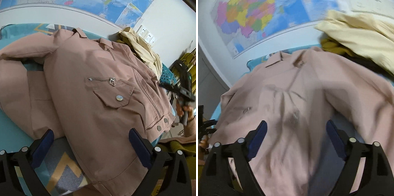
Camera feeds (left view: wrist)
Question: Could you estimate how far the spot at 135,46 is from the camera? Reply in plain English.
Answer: From the lens, the spot at 135,46 is about 42.6 centimetres away.

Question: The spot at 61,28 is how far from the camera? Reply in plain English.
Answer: From where the picture was taken, the spot at 61,28 is about 32.3 centimetres away.

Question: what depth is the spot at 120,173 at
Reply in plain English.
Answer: Relative to the camera, the spot at 120,173 sits at a depth of 8.7 centimetres.

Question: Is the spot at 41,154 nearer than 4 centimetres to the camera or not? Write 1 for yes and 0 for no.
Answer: 0

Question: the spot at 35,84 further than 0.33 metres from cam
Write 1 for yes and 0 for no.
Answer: 0

